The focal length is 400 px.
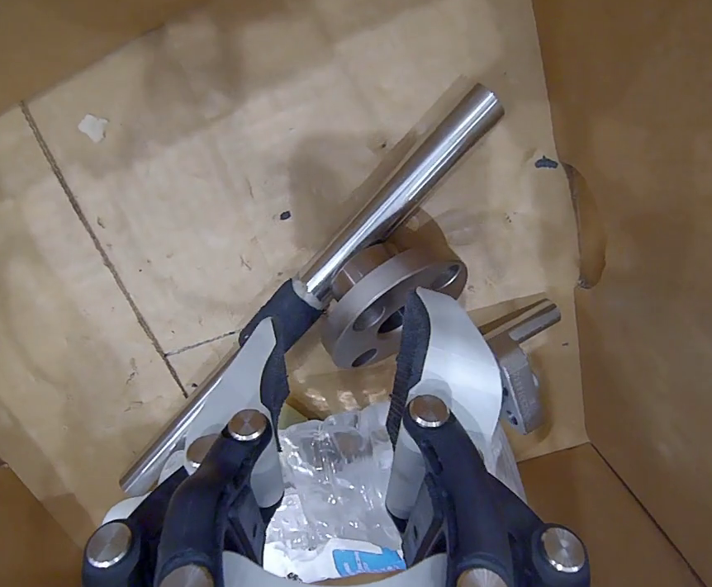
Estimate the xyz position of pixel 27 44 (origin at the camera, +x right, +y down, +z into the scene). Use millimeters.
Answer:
(-93, -71, 111)

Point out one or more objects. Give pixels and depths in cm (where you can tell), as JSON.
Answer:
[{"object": "round metal flange", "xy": [378, 307], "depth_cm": 13.0}, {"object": "crumpled clear plastic bottle", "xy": [329, 475]}, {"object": "shiny metal rod", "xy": [394, 185], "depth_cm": 13.9}]

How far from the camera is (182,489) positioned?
71mm

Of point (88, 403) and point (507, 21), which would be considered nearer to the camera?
point (507, 21)

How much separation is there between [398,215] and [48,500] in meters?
0.234

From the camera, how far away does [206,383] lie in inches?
6.73

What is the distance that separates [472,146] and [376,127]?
0.113 feet

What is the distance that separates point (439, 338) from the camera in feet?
0.320

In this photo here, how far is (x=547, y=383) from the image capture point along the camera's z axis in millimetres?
172

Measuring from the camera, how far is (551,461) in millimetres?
183

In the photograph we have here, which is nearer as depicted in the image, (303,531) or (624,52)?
(624,52)

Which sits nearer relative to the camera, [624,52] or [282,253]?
[624,52]

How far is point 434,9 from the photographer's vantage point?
5.13 inches

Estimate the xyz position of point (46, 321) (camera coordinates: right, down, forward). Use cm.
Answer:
(-13.4, 1.2, 16.4)

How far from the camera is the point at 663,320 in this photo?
0.108m

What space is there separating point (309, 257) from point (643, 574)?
0.170m

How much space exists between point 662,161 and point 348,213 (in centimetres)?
9.6

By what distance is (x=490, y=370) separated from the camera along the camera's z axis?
9.3 cm
